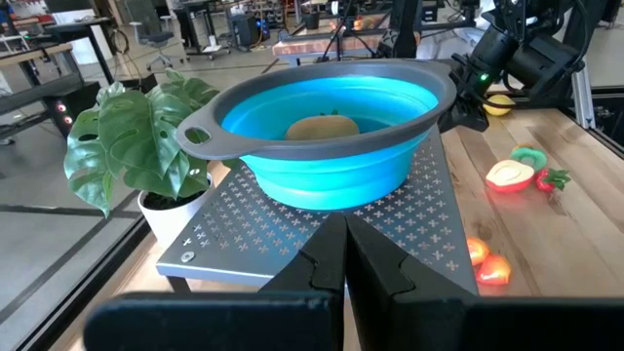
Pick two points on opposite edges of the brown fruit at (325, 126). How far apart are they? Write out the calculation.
Physical span: about 6.2 cm
Edges: (288, 129), (357, 125)
Apparent span = sqrt((357 - 288)^2 + (129 - 125)^2) = 69 px
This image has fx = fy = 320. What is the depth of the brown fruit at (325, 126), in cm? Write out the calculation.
Depth = focal length * physical span / apparent span = 320 * 6.2 / 69 = 28.8 cm
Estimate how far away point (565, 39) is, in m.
0.62
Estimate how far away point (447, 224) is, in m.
0.22
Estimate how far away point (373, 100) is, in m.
0.32
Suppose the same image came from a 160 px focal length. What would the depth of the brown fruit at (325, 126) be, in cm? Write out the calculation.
Depth = focal length * physical span / apparent span = 160 * 6.2 / 69 = 14.4 cm
